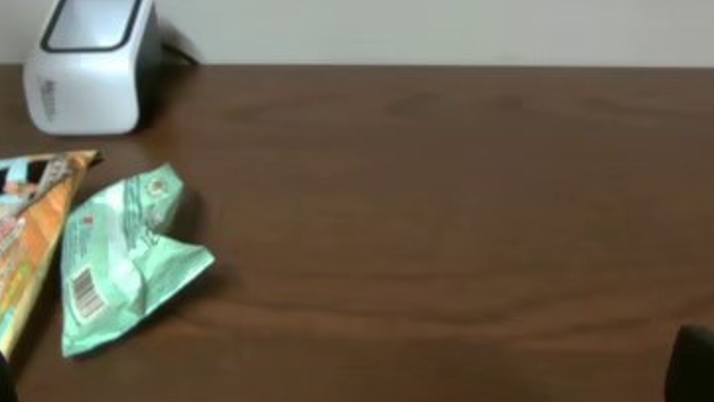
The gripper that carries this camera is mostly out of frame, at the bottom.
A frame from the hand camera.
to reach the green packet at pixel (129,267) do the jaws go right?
No

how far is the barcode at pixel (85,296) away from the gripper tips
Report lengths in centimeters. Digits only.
25

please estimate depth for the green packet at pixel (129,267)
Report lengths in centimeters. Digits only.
31

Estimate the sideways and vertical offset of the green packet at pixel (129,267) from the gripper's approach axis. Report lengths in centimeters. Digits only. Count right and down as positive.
[-10, 10]

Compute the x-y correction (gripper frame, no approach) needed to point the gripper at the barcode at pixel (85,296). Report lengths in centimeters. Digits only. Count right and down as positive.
[-12, 12]

